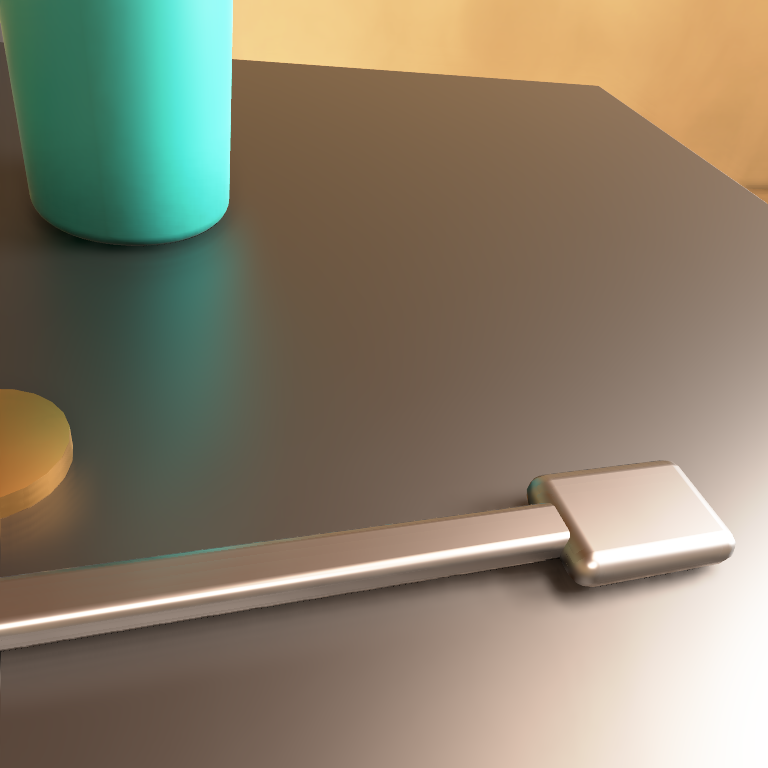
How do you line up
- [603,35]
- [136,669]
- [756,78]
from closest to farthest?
[136,669]
[603,35]
[756,78]

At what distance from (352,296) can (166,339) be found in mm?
71

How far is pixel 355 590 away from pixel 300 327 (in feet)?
0.355

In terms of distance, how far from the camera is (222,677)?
0.148 metres

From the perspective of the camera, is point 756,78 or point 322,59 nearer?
point 322,59

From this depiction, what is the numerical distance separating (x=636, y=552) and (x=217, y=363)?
0.133m

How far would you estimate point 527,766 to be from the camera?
0.144 meters

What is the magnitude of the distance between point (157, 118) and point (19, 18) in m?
0.048

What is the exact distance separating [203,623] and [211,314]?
11.8 cm

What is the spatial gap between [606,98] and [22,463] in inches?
19.15

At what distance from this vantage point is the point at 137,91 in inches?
9.06

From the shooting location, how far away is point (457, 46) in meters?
2.056

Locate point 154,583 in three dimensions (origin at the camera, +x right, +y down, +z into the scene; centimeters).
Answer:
(-4.8, 4.2, 15.0)

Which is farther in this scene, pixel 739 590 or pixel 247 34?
pixel 247 34

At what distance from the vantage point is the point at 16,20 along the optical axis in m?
0.222

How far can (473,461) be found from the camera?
0.208 meters

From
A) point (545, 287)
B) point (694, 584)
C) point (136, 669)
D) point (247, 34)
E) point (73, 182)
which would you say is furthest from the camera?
point (247, 34)

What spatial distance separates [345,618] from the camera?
0.163m

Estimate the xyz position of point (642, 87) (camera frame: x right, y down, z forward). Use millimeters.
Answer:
(839, -962, 2316)

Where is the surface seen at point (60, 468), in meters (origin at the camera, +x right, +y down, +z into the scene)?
(-0.080, 0.021, 0.178)

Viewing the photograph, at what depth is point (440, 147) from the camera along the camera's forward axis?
1.298ft

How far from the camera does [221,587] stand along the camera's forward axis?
5.98 inches

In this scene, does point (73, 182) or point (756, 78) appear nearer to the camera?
point (73, 182)
